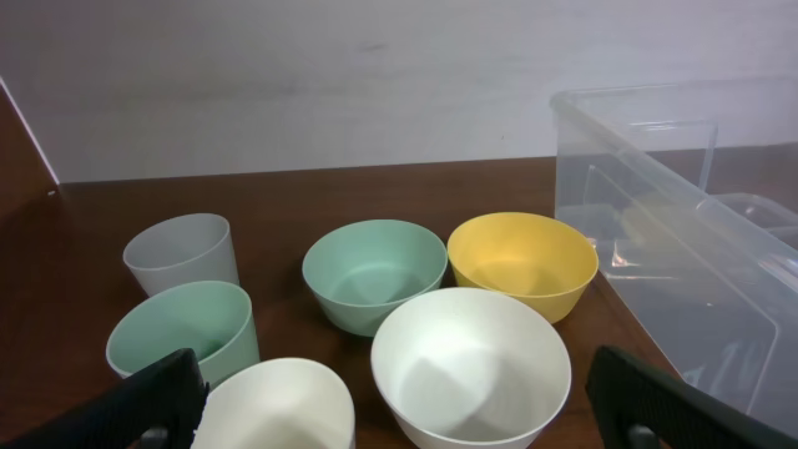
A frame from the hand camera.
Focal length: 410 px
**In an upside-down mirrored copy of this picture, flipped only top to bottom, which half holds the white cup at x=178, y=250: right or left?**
Left.

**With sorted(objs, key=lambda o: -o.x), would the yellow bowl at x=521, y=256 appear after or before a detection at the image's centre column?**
Before.

